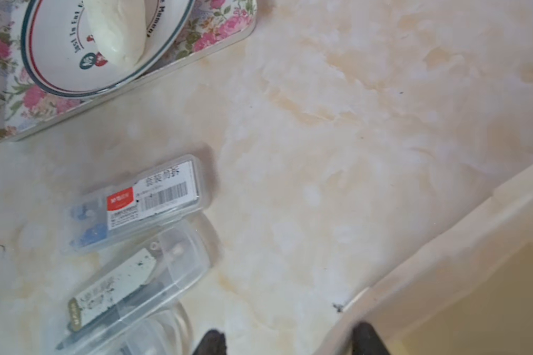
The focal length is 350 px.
Distance, please: fingertips to the paper label @ (92, 302). Tell me briefly. -> Estimated at 218 mm.
Figure out whether the floral tray @ (22, 109) lies left or right of the hand. Tell me briefly. -> Easy: left.
Along the approach vector, what's the offset from the TCP to the floral tray @ (22, 109)? Tell me briefly. -> 274 mm in the pointing direction.
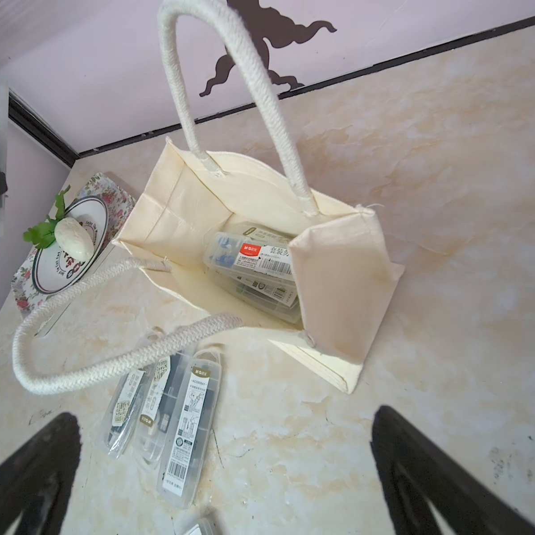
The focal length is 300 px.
Distance, please: fingertips to the canvas bag @ (207, 192). Tell me briefly. -> Estimated at 281 mm.
